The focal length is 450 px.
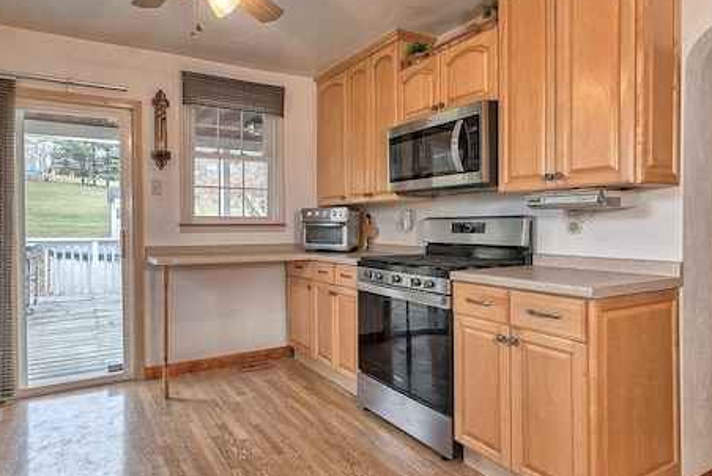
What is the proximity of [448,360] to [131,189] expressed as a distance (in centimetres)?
257

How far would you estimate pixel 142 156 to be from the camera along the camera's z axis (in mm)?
3325

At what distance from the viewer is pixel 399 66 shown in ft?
10.4

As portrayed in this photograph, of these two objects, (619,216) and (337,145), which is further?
(337,145)

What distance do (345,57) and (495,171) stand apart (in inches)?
70.7

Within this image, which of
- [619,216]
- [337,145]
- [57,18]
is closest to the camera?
[619,216]

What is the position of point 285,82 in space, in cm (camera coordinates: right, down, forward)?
(-65, -139, 402)

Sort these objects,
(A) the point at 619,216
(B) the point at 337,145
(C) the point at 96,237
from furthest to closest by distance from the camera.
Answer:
(B) the point at 337,145 → (C) the point at 96,237 → (A) the point at 619,216

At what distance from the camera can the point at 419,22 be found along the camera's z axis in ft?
10.2

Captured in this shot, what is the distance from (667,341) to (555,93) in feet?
3.80

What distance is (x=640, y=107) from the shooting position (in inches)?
75.2

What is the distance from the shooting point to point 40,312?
3102mm

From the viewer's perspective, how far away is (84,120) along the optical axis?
10.5 feet

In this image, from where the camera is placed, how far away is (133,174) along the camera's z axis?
130 inches

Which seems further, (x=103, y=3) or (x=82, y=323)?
(x=82, y=323)

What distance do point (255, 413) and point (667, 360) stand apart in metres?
2.14

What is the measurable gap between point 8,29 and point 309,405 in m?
3.24

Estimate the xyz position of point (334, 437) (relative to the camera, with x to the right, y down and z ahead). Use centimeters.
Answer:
(-13, 112, 253)

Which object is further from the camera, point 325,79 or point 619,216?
point 325,79

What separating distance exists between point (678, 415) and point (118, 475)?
250cm

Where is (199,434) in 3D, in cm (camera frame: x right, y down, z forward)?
(-90, 112, 249)

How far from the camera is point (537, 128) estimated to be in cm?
228

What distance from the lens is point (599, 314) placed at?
5.69 ft
